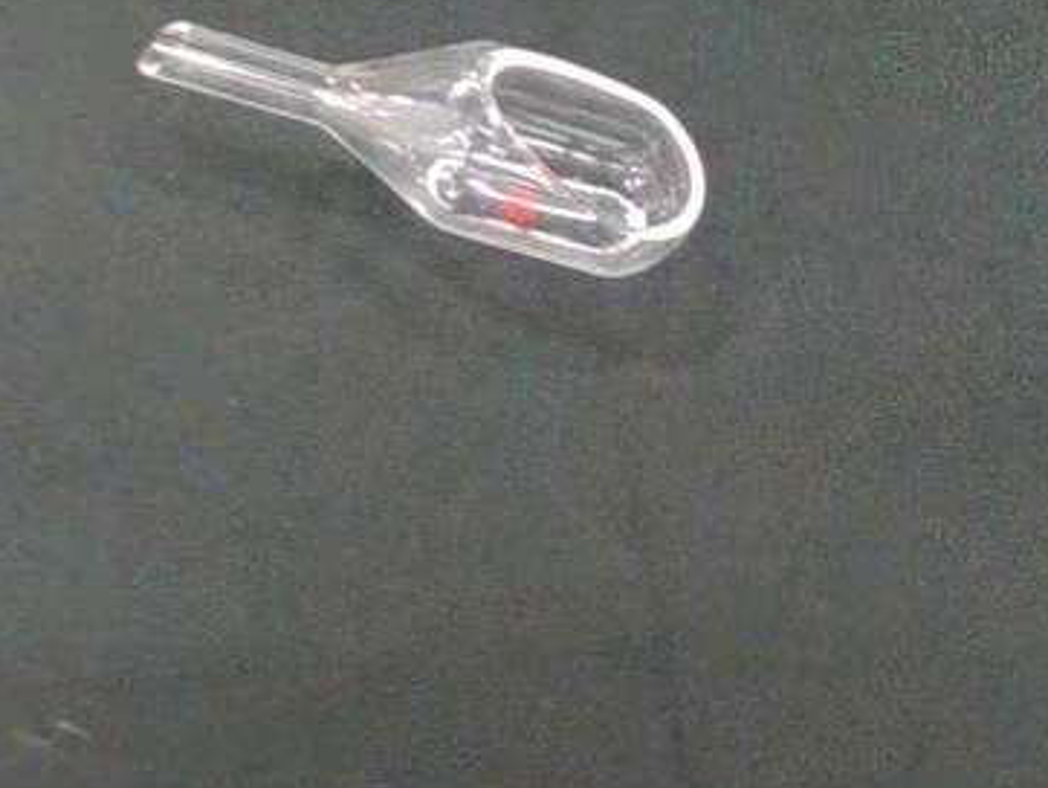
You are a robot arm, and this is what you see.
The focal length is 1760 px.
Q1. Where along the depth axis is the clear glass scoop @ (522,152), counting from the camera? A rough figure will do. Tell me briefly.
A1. The camera sees the clear glass scoop @ (522,152) at a depth of 13 in.

